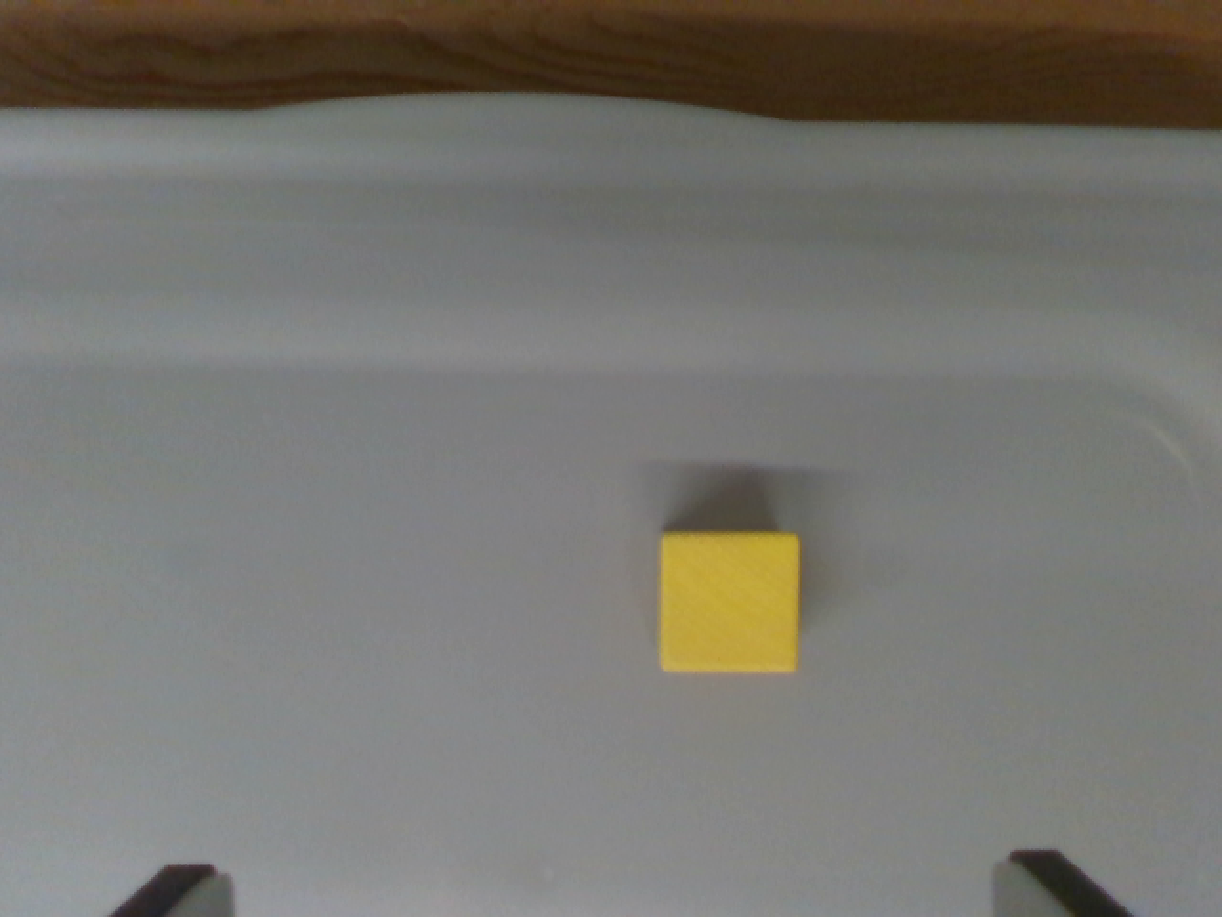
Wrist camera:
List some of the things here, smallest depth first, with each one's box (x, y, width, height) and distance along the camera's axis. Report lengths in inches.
- yellow cube: [659, 531, 141, 141]; 14.5 in
- gray plastic tray: [0, 97, 1222, 820]; 16.2 in

